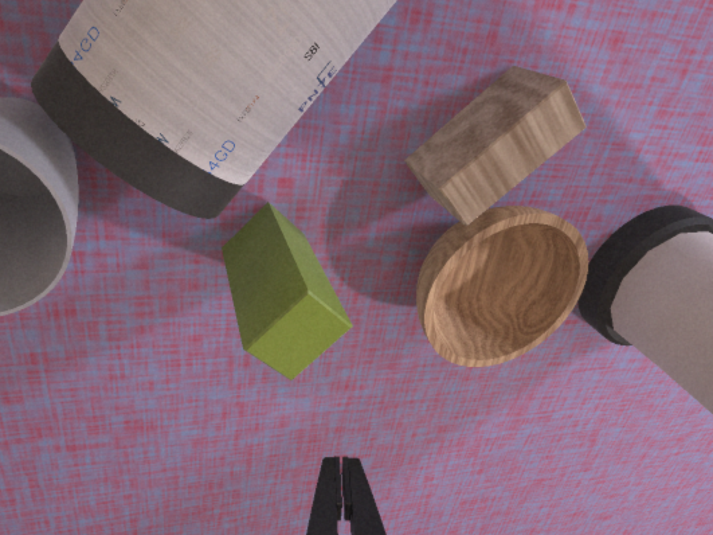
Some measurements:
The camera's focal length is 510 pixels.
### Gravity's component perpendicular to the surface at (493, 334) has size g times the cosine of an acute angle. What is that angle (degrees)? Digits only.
70

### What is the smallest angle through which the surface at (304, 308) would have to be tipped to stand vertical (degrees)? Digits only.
89

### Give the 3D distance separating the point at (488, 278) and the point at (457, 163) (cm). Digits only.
9

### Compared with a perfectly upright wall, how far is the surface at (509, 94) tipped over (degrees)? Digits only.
0

